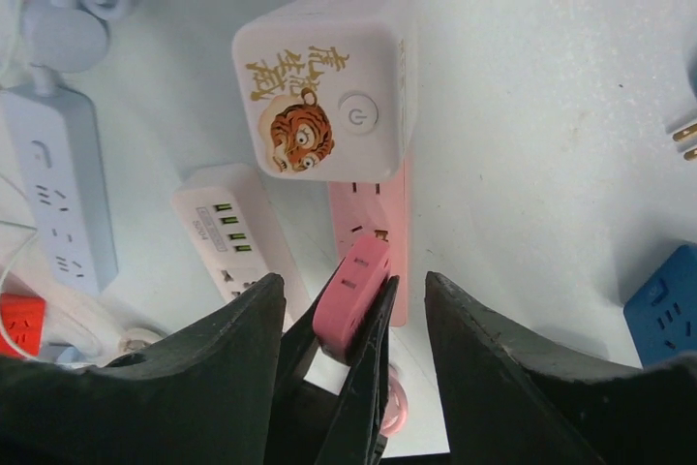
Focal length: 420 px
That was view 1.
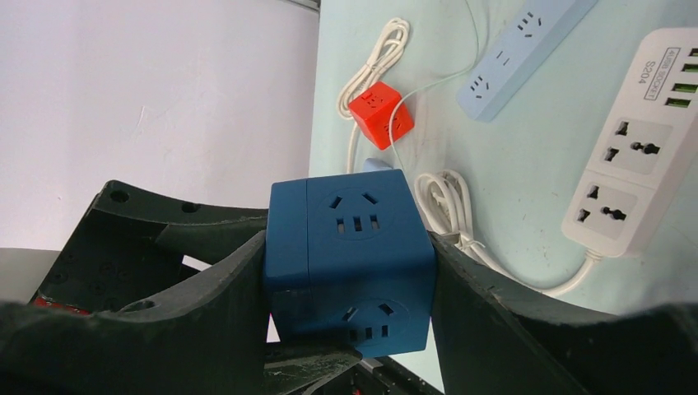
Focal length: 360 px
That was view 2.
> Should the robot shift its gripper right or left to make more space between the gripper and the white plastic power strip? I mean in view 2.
left
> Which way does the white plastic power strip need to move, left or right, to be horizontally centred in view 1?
right
